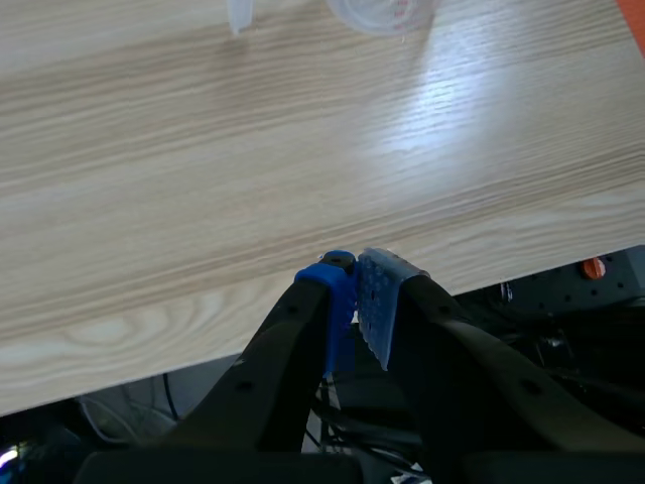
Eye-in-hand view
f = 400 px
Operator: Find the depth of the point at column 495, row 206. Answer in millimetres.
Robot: 221
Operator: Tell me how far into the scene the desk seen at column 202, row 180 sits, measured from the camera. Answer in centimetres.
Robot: 22.8
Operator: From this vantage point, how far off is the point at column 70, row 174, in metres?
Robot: 0.230
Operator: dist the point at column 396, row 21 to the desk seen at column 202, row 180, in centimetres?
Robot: 15.5
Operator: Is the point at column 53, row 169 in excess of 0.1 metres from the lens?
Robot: Yes.
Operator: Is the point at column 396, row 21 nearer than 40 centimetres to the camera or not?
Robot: Yes.
